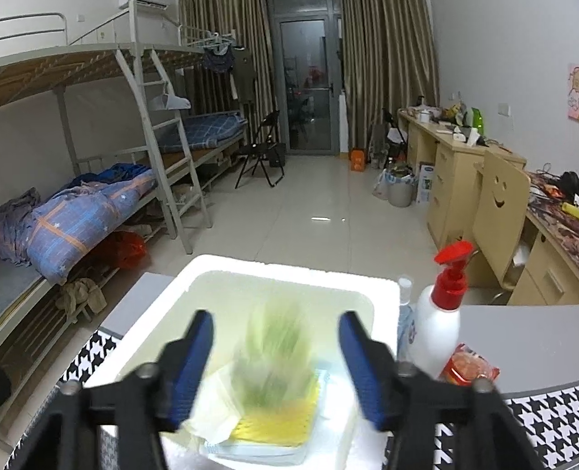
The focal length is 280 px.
Estimate the camera's range to point (326,228). I need it in metres. 2.05
is point (429,66) nearer to camera compared to point (307,150) yes
Judging by depth only, is point (164,376) nearer to the viewer than point (239,33)? yes
